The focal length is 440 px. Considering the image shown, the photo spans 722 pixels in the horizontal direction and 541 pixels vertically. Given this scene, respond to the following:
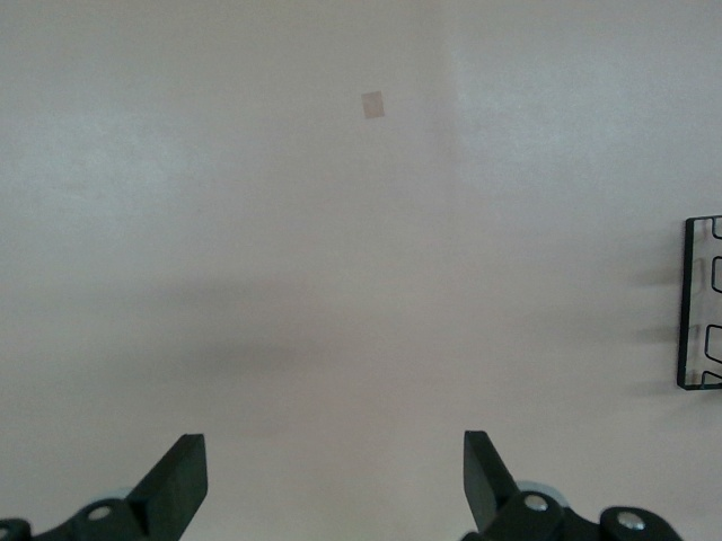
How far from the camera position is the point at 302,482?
24.20 inches

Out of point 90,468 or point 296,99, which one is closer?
point 296,99

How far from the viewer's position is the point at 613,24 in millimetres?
504

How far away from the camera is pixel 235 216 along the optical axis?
1.811 feet

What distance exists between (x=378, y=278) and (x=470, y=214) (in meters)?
0.141

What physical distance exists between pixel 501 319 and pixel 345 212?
9.60 inches

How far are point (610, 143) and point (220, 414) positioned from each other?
2.012 feet

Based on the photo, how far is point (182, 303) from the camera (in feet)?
1.879

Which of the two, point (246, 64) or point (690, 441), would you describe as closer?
point (246, 64)

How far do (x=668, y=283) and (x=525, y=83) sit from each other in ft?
1.025

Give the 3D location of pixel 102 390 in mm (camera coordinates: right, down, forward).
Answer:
(-361, 159, 596)

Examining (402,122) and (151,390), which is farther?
(151,390)

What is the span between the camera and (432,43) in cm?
51.2

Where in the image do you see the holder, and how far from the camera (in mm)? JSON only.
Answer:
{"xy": [700, 306], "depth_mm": 559}

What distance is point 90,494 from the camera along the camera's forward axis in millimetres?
625

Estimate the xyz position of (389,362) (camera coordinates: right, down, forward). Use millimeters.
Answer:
(33, 116, 581)

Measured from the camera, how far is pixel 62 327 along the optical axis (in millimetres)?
582

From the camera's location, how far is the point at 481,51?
0.512m
